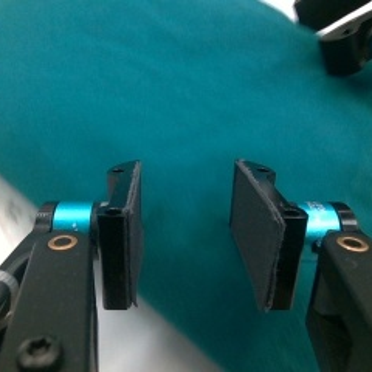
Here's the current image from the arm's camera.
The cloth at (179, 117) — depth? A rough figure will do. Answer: It's 16 centimeters away.
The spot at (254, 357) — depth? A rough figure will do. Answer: It's 11 centimeters away.
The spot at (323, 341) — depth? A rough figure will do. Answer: It's 7 centimeters away.
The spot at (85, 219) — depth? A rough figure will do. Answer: It's 8 centimeters away.
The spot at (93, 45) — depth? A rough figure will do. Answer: It's 17 centimeters away.
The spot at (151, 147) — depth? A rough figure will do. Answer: It's 14 centimeters away.
